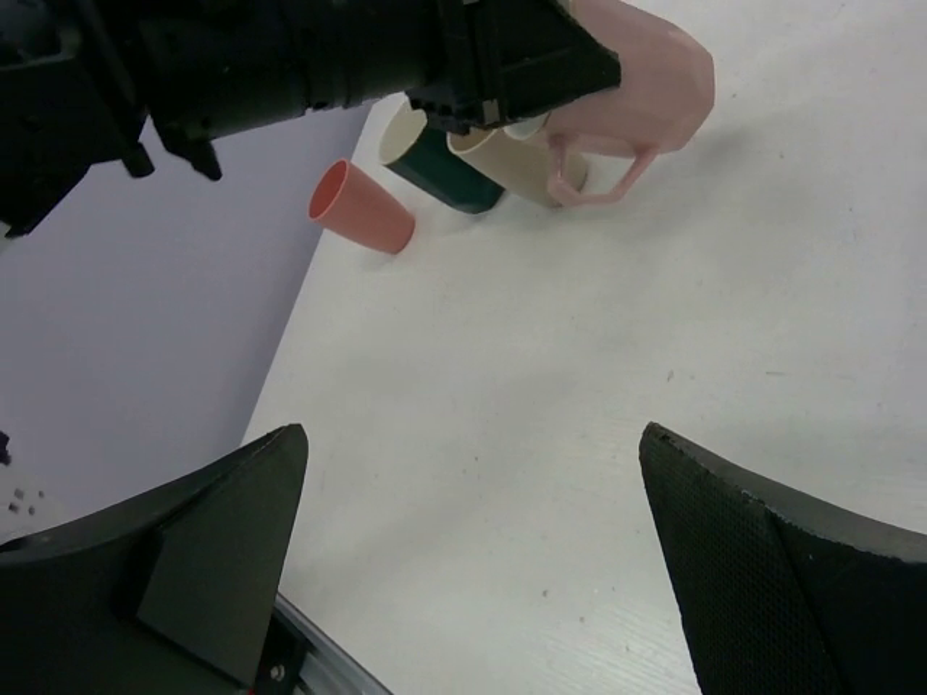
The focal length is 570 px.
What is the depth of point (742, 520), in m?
0.091
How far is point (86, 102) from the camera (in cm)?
19.7
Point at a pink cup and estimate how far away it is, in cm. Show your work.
Pixel: (352, 206)
Endpoints: (318, 184), (412, 235)
Span in pixels = √((412 − 318)² + (235 − 184)²) = 107 px
Physical span ≈ 12.2 cm
Depth = focal length × physical span / span in pixels = 570 × 12.2 / 107 = 65.0 cm
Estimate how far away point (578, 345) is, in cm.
42.3
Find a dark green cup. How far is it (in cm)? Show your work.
Pixel: (413, 148)
Endpoints: (387, 128), (495, 203)
Span in pixels = √((495 − 387)² + (203 − 128)²) = 131 px
Physical span ≈ 12.5 cm
Depth = focal length × physical span / span in pixels = 570 × 12.5 / 131 = 54.4 cm
